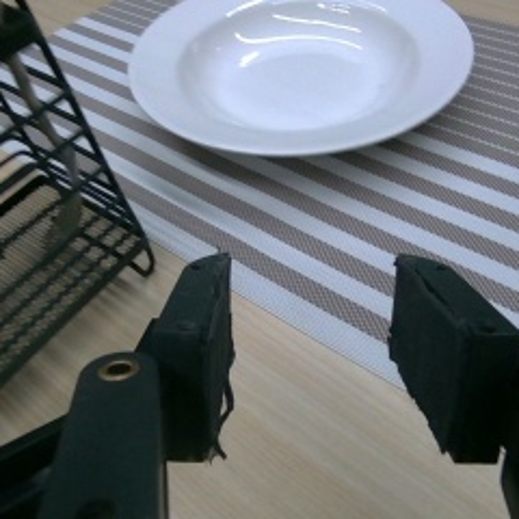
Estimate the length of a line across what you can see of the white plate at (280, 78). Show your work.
Physical size ≈ 19.2 cm
Opposite edges: (130, 77), (466, 77)
Apparent size = 466 − 130 = 336 px
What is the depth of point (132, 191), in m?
0.274
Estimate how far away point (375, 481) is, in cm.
17.2
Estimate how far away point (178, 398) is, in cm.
7.4
